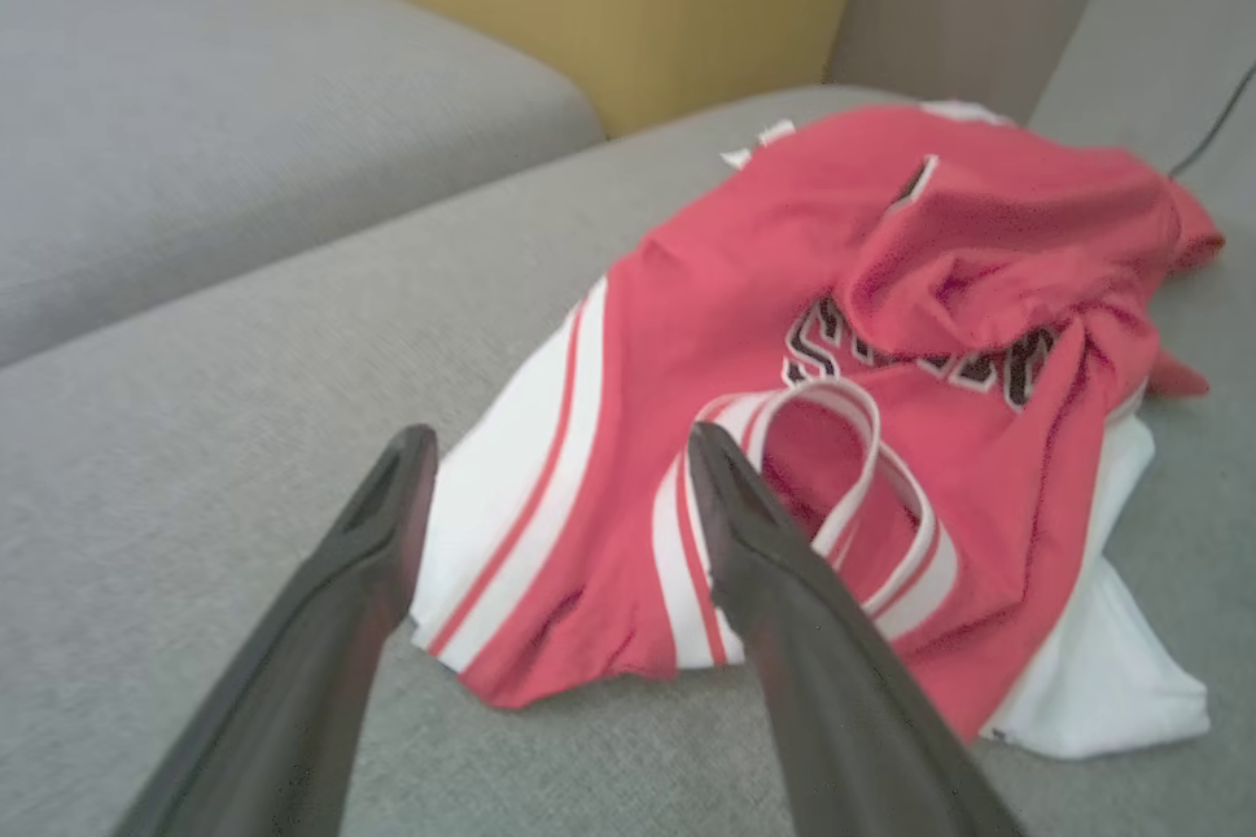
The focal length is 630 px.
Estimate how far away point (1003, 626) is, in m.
0.161
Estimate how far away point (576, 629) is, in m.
0.160
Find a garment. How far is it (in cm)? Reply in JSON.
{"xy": [769, 331], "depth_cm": 23.1}
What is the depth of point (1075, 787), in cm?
15.6
